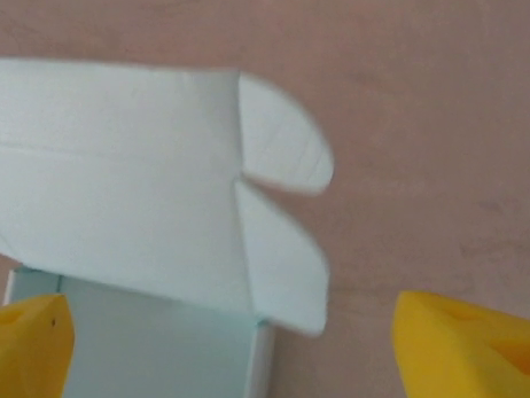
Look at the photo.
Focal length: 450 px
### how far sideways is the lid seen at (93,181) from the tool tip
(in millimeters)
54 mm to the left

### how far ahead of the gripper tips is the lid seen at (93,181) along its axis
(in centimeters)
8.7 cm

